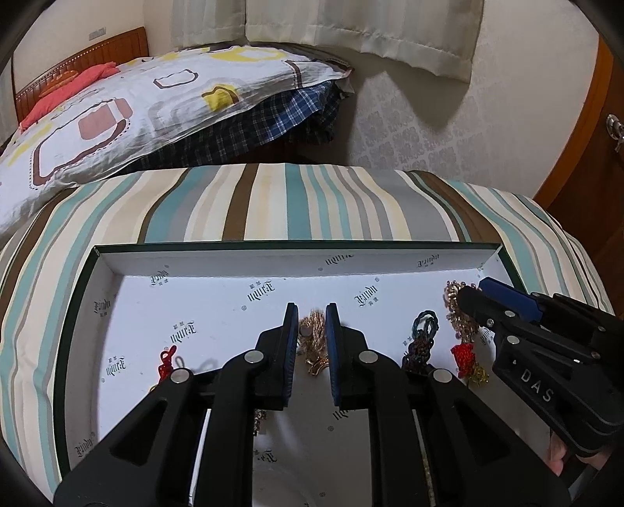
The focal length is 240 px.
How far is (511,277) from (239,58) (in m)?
0.821

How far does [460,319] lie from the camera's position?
15.3 cm

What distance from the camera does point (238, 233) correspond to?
0.582 feet

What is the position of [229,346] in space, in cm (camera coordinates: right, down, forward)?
(-5.0, 5.7, 13.1)

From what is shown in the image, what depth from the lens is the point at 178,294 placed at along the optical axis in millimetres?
146

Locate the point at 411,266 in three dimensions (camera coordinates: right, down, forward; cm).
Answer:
(7.5, 1.1, 17.1)

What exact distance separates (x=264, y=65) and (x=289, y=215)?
0.579 m

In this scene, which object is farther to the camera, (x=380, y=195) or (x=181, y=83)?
(x=181, y=83)

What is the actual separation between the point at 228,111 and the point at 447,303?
54.2 centimetres

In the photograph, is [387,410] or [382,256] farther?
[382,256]

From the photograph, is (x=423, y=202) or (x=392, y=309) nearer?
(x=392, y=309)

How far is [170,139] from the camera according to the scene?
38.1 cm

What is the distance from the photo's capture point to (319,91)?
1.798 ft

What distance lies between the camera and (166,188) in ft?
0.752

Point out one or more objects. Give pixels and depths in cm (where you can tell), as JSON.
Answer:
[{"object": "shallow white-lined box", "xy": [234, 269], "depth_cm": 15.4}, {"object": "dark green cord", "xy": [423, 335]}, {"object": "wooden door", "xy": [601, 137]}, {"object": "small red knot", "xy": [168, 361], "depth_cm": 10.9}]

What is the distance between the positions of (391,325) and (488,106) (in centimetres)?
69.8

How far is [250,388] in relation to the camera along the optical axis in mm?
64

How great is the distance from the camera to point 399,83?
0.575m
